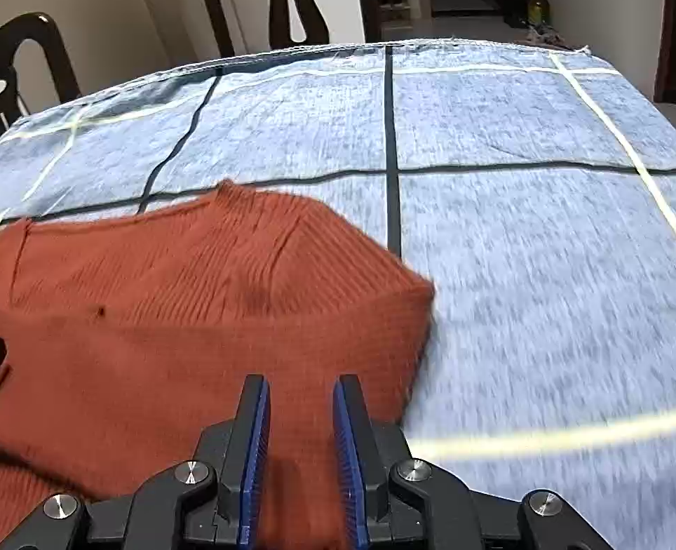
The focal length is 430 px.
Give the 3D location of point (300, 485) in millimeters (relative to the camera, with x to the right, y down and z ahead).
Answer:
(-11, 66, 124)

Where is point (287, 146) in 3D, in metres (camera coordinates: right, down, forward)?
(-0.033, -0.086, 0.278)

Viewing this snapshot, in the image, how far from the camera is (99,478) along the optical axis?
5.23 inches

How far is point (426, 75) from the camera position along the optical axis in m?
0.319

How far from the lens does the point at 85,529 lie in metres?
0.059

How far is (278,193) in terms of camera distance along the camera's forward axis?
235 millimetres

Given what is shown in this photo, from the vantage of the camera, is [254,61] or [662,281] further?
[254,61]

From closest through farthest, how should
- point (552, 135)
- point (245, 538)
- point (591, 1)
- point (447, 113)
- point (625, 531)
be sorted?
point (245, 538)
point (625, 531)
point (552, 135)
point (447, 113)
point (591, 1)

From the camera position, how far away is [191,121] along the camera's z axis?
1.094ft

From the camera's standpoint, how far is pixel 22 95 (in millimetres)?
661

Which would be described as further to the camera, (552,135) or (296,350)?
(552,135)

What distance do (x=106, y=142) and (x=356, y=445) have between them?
0.372 metres

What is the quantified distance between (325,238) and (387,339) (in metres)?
0.070

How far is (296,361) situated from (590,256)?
14.4 cm

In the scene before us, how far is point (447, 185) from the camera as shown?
22.8cm

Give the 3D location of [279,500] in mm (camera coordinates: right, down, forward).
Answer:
(-17, 71, 122)

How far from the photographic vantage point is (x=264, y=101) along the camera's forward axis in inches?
12.86

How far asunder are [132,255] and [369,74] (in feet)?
0.775

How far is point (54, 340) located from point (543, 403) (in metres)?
0.223

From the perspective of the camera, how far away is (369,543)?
0.066 metres

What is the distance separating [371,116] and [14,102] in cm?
77.1

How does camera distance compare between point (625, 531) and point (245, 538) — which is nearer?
point (245, 538)

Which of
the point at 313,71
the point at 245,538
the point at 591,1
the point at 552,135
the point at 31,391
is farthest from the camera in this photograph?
the point at 591,1
